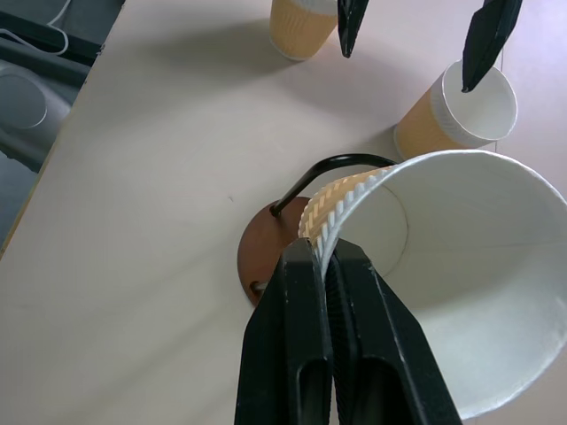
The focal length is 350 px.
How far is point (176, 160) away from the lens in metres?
0.287

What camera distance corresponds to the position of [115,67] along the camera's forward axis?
292mm

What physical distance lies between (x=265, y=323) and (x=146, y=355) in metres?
0.222

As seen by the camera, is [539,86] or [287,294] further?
[539,86]

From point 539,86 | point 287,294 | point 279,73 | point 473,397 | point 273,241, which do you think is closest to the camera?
point 287,294

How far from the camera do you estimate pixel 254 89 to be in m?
0.322

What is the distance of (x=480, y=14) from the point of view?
199 millimetres

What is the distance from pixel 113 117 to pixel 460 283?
274mm

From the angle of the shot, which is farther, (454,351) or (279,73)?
(279,73)

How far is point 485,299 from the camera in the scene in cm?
11.1

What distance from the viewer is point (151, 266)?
26.1cm

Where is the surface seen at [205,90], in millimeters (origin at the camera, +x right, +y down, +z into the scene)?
(-65, -107, 308)

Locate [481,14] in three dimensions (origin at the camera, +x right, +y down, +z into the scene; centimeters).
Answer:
(11.6, -11.3, 19.9)

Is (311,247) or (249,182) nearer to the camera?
(311,247)

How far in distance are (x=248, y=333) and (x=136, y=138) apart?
0.842 feet

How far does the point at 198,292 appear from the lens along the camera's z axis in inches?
10.49

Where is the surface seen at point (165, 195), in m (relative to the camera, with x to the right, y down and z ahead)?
(-0.091, -0.013, 0.278)

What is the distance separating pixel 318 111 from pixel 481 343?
0.272 meters

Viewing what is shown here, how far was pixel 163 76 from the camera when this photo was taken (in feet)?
0.988

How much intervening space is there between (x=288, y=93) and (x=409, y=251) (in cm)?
22.7

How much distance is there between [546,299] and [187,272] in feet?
0.738

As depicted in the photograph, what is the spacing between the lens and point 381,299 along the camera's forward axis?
0.067 m

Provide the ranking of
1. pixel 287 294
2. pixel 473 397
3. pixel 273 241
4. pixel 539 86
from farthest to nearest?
pixel 539 86 → pixel 273 241 → pixel 473 397 → pixel 287 294
